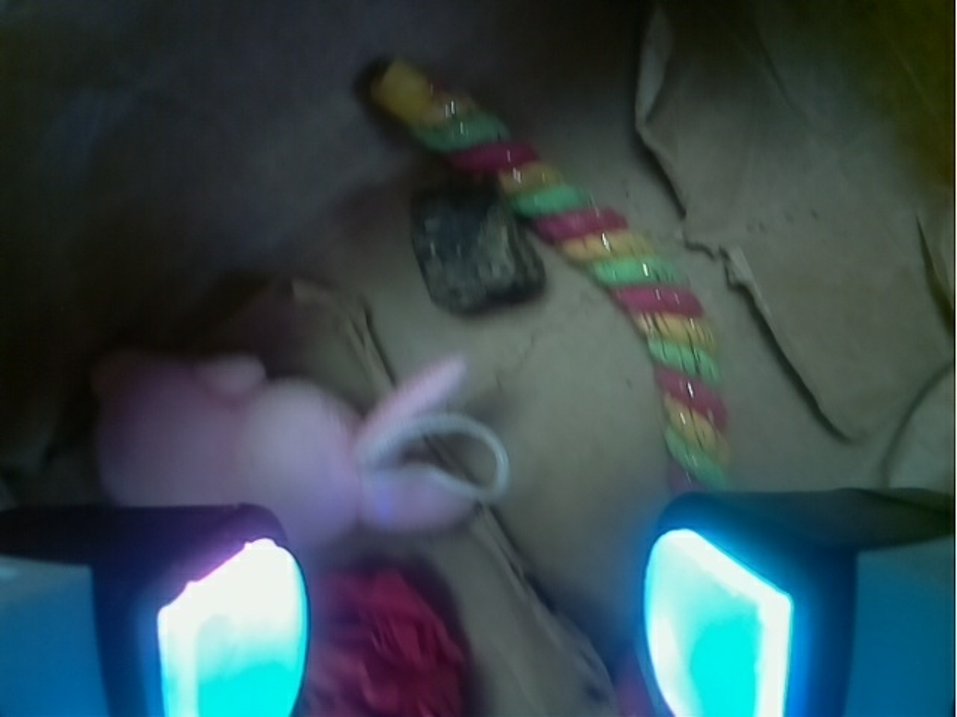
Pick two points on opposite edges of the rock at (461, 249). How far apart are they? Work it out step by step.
Real size: about 2.9 cm
Edges: (417, 264), (521, 230)
Size in pixels = sqrt((521 - 417)^2 + (264 - 230)^2) = 109 px
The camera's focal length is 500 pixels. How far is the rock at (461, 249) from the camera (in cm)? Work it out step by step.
Depth = focal length * real size / size in pixels = 500 * 2.9 / 109 = 13.3 cm
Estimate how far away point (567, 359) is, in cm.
15.3
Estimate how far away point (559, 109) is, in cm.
15.5
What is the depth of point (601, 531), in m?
0.15
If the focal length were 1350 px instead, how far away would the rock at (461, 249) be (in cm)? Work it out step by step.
Depth = focal length * real size / size in pixels = 1350 * 2.9 / 109 = 35.9 cm
